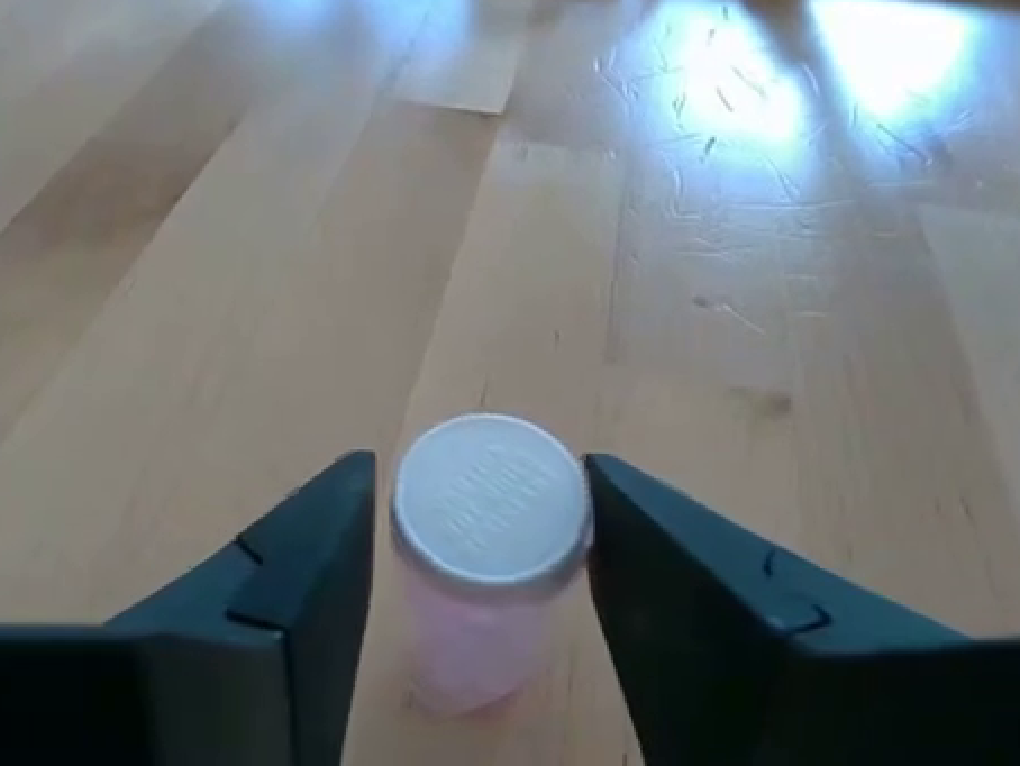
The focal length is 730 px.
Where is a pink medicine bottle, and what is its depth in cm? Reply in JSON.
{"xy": [479, 609], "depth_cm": 9.4}
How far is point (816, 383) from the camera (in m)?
0.189
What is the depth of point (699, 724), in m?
0.071
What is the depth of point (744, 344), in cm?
19.8
